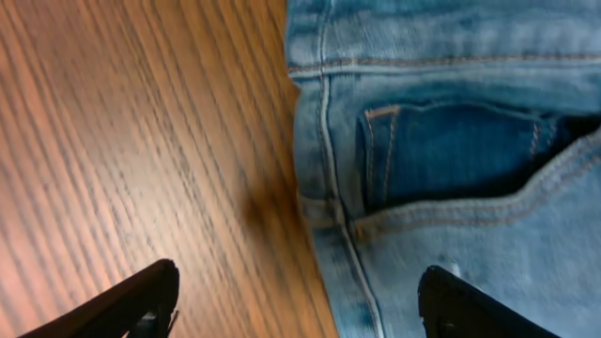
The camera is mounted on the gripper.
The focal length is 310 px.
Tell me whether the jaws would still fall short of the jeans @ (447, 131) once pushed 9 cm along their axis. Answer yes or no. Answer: no
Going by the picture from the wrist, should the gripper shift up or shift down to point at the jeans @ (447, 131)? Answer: up
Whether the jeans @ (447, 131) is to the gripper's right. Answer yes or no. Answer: yes
